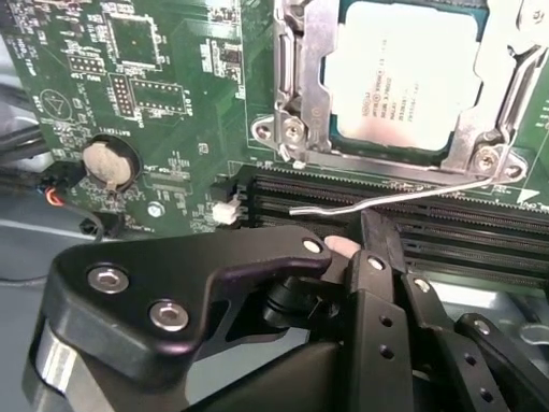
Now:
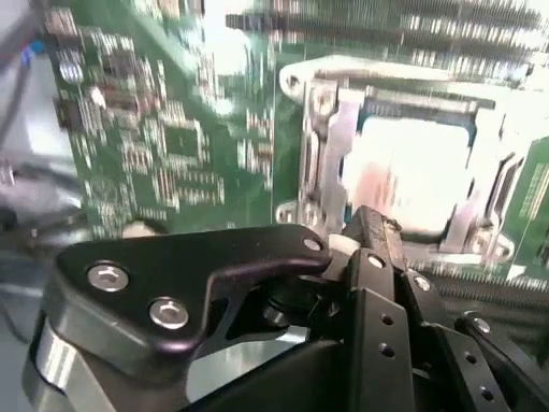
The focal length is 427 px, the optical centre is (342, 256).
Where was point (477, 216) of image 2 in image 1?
[486, 128]
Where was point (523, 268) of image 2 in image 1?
[537, 191]
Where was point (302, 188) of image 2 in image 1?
[279, 98]
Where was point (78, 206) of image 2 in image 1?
[33, 125]
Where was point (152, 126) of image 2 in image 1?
[96, 22]
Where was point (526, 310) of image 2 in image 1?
[538, 238]
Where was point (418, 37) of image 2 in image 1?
out of view
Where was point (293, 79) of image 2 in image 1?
out of view
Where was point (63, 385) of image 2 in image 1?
on the gripper
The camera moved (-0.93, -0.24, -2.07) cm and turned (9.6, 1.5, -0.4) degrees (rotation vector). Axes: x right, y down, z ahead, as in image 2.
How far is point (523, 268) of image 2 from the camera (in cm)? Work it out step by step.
Same point in image 1: (537, 191)
Lens distortion: small
Without the rotation = (537, 191) rotated by (-9.6, -1.5, 0.4) degrees = (522, 265)
Parallax in y = 265 − 268 = -3 px, too small to triangulate
Estimated depth ≈ 18.8 cm
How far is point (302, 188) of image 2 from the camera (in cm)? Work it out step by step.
Same point in image 1: (279, 98)
Lens distortion: small
Without the rotation = (279, 98) rotated by (-9.6, -1.5, 0.4) degrees = (271, 174)
Parallax in x = 271 − 302 = -31 px
Pixels from centre = 271 − 342 = -71 px
Depth = (focal length × move right − pixels from centre × move ahead) / parallax = (427 × (-0.93) − (-71) × (-2.07)) / (-31) = (-397.11 − 146.97) / (-31) = -544.08 / (-31) = 17.6 cm
